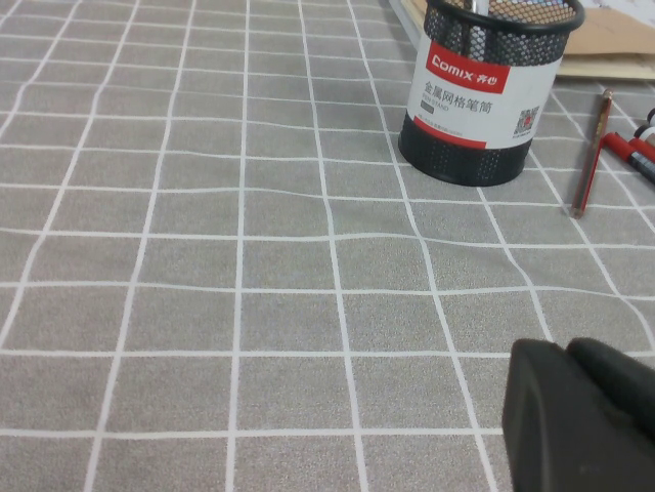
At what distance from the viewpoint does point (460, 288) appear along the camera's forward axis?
0.300 m

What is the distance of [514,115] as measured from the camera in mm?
345

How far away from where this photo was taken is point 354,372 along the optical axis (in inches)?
10.24

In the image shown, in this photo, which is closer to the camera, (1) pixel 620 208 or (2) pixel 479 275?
(2) pixel 479 275

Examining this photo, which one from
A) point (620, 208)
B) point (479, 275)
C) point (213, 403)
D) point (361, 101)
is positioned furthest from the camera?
point (361, 101)

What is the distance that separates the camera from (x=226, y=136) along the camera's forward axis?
1.331ft

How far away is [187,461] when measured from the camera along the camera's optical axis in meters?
0.229

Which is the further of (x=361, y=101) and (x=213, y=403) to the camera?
(x=361, y=101)

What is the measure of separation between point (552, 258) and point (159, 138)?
0.817 ft

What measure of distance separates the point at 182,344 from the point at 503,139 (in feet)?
0.690

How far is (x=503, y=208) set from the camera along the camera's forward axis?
35.6cm

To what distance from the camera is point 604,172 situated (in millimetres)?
391

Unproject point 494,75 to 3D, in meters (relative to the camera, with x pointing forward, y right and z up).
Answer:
(0.329, 0.086, 0.093)

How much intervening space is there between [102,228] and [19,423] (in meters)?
0.120

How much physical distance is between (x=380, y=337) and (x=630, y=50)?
0.392 meters

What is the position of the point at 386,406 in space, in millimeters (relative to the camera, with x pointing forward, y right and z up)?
(248, 22, -61)

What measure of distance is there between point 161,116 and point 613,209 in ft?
0.958

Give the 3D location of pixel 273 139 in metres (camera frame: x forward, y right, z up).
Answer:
(0.406, -0.037, 0.073)

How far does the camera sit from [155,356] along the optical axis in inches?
10.46

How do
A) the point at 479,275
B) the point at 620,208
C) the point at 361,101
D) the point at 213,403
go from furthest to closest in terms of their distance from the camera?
the point at 361,101
the point at 620,208
the point at 479,275
the point at 213,403

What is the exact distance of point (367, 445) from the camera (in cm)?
23.5
